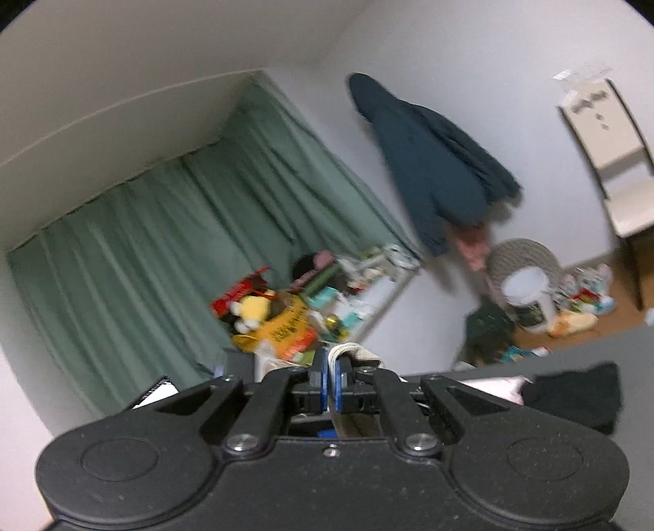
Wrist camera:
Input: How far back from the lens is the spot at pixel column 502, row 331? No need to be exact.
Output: 1.27 metres
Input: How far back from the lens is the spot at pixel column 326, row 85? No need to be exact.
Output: 1.58 metres
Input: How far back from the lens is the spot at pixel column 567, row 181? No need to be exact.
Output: 1.15 metres
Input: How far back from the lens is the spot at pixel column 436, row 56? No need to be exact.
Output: 1.21 metres
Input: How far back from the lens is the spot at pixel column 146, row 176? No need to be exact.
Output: 1.43 metres
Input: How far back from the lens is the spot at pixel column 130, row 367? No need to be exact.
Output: 1.17 metres
